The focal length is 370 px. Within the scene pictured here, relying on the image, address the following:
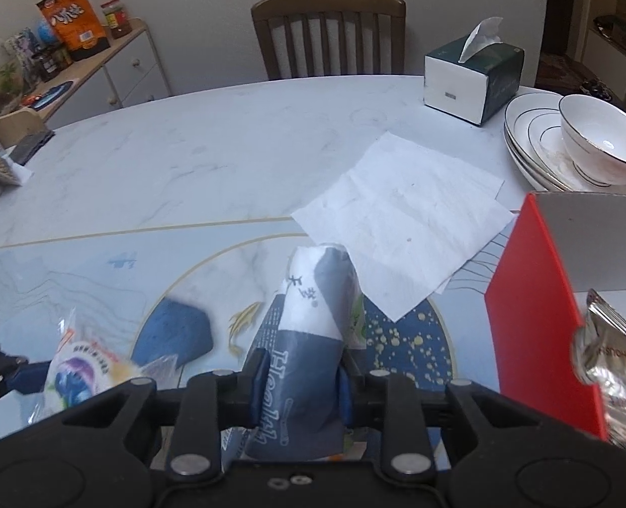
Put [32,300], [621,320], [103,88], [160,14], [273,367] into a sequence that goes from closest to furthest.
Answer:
1. [273,367]
2. [621,320]
3. [32,300]
4. [103,88]
5. [160,14]

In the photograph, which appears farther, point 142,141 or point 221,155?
point 142,141

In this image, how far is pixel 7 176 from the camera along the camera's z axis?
0.472 metres

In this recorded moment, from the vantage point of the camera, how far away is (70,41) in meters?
0.811

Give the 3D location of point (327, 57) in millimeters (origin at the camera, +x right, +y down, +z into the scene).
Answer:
(50, -628, 1079)

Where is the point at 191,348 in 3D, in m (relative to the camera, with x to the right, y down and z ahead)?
(-0.094, 0.073, 0.274)

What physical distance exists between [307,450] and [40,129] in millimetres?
816

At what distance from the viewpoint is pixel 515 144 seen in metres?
0.310

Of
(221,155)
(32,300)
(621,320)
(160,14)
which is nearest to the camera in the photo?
(621,320)

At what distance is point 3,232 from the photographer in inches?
16.45

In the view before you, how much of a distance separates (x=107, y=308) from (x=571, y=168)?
475 mm

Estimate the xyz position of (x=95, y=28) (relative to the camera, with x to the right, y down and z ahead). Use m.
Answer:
(-0.626, -0.673, 0.813)

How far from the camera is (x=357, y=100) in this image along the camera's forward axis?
476mm

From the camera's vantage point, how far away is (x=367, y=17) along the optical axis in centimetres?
93.7

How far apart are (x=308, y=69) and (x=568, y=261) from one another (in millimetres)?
1091

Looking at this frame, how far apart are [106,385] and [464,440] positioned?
6.00 inches

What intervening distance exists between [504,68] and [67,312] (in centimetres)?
56.9

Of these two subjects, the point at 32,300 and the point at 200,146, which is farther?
the point at 200,146

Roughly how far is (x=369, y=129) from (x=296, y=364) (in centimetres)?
37.6

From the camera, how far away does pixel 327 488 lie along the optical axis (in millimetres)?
51

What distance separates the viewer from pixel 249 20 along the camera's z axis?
0.998 meters

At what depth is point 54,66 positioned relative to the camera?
813mm

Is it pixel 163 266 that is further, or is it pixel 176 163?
pixel 176 163
